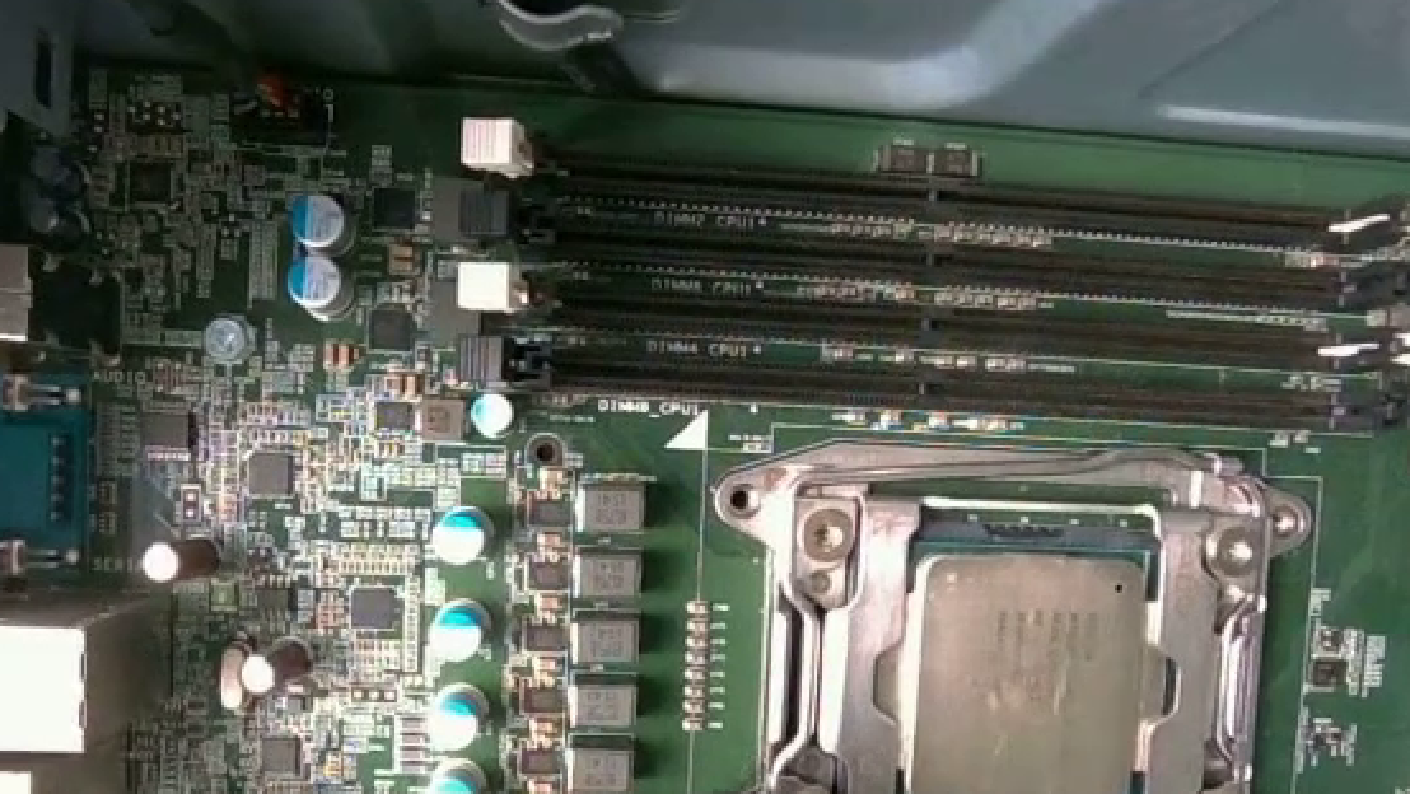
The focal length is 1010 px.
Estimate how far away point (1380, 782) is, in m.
0.180
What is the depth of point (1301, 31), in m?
0.130
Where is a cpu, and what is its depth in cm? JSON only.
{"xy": [1024, 706], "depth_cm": 16.6}
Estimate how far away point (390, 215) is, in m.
0.160
